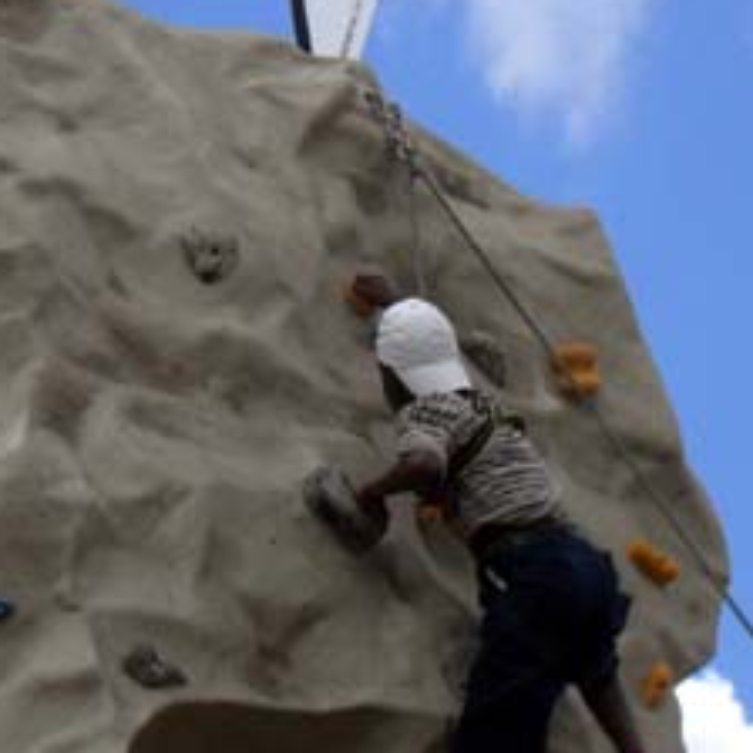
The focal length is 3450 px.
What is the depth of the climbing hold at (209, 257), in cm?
800.1
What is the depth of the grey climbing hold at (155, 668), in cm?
746.0
